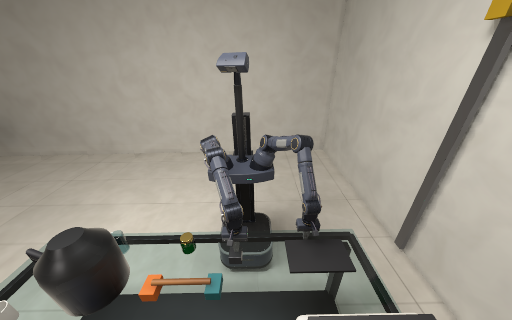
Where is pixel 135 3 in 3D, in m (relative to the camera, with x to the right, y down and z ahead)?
(-1.785, -2.318, 2.749)

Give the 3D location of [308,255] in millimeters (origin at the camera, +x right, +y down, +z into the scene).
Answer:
(256, 466, 905)

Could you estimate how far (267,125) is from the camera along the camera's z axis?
362.9 cm

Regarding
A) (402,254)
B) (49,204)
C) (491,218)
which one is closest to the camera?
(491,218)

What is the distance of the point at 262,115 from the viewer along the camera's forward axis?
353.7 centimetres

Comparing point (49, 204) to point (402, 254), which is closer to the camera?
point (402, 254)

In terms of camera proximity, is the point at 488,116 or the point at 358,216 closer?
the point at 488,116

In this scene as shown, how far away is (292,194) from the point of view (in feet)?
8.471

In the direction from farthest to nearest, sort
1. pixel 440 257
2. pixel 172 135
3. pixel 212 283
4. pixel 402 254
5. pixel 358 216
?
1. pixel 172 135
2. pixel 358 216
3. pixel 402 254
4. pixel 440 257
5. pixel 212 283

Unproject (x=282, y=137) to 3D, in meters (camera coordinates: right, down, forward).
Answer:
(0.153, -0.130, 1.073)

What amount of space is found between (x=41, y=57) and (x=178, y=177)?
118.56 inches

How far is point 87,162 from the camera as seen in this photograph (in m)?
3.562

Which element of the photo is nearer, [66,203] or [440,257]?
[440,257]

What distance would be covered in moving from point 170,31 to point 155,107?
128.4 centimetres

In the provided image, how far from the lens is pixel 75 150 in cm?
383.9

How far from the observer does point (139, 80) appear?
3.234 m

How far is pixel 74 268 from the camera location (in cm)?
62.6

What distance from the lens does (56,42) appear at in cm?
296.5

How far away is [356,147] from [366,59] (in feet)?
3.628

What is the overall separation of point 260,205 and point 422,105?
1889 millimetres

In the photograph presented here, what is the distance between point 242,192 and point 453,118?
1609 millimetres

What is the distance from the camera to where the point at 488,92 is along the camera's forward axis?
1.106m

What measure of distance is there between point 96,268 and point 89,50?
3847 mm
